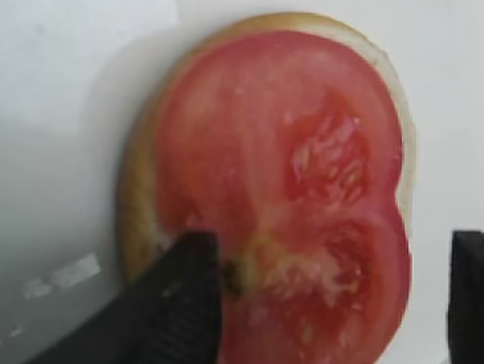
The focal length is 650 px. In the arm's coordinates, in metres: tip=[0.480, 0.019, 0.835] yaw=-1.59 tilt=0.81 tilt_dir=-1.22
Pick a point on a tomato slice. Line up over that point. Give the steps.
Tomato slice: pixel (284, 219)
Going straight down, the gripper lands at: (261, 252)
Gap right in the picture ≈ 0.006 m
Gap up in the picture ≈ 0.006 m
Picture right, in the arm's axes = (cos(yaw), sin(yaw)) = (cos(-1.59), sin(-1.59)) = (-0.019, -1.000)
Picture up, in the arm's axes = (-sin(yaw), cos(yaw)) = (1.000, -0.019)
Move = gap right × picture right + gap up × picture up = 0.006 × (-0.019, -1.000) + 0.006 × (1.000, -0.019) = (0.006, -0.006) m
Goal = tip + move = (0.480, 0.019) + (0.006, -0.006) = (0.486, 0.013) m
Length of the move = √(0.006² + (-0.006)²) = 0.008 m
Lined up before moving (within 0.02 m)? 0.008 < 0.02, so yes
